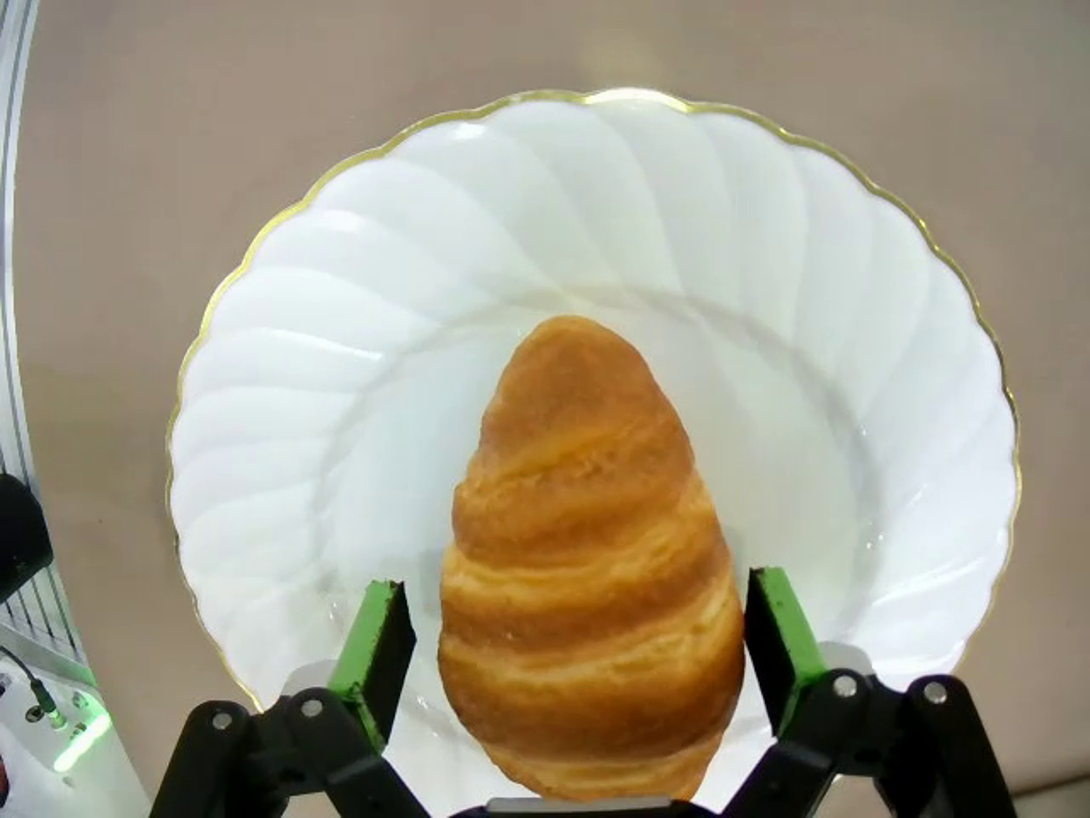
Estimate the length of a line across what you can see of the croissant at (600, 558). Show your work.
Real size ≈ 5.7 cm
Opposite edges: (443, 558), (731, 558)
Apparent size = 731 − 443 = 288 px
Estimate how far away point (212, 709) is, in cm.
8.4
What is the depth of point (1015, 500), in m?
0.120
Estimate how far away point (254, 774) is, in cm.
8.1
